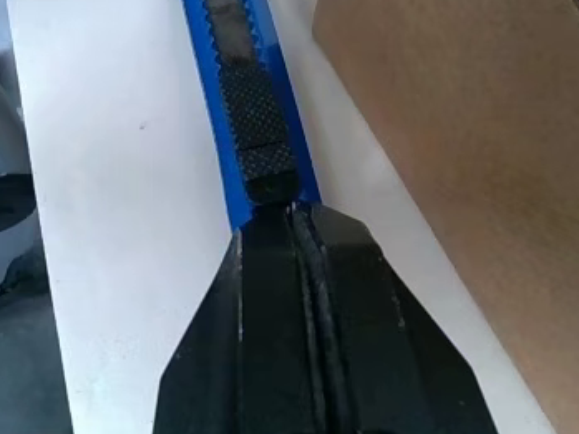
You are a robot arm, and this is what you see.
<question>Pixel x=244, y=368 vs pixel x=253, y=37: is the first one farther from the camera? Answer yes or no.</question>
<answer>No.</answer>
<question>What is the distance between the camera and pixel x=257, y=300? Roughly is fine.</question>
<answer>Approx. 3 in.</answer>
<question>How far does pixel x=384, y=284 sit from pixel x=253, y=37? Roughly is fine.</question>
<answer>Approx. 3 in.</answer>
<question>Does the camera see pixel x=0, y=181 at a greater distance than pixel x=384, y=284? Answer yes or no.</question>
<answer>Yes.</answer>
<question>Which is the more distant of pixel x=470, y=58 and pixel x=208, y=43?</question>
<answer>Pixel x=208, y=43.</answer>
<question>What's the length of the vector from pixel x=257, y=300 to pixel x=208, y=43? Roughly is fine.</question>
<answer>Approx. 3 in.</answer>
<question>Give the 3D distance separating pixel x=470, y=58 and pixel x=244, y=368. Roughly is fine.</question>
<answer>Approx. 2 in.</answer>
